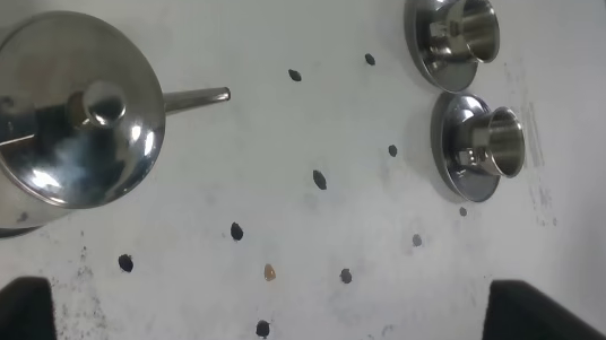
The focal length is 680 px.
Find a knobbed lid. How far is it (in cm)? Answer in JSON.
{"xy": [92, 87], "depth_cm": 24.0}
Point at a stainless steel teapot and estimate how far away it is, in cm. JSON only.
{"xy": [26, 123], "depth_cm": 22.9}
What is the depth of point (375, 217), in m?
0.520
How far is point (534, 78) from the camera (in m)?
0.777
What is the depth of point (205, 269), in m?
0.391
